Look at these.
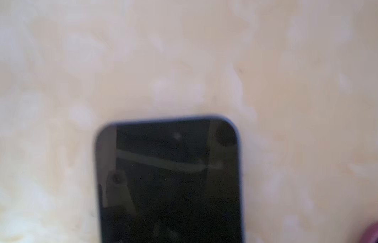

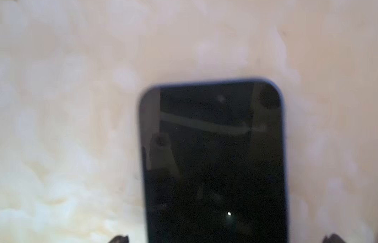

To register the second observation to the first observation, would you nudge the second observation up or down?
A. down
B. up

A.

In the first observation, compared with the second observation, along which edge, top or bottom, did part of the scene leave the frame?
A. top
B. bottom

B.

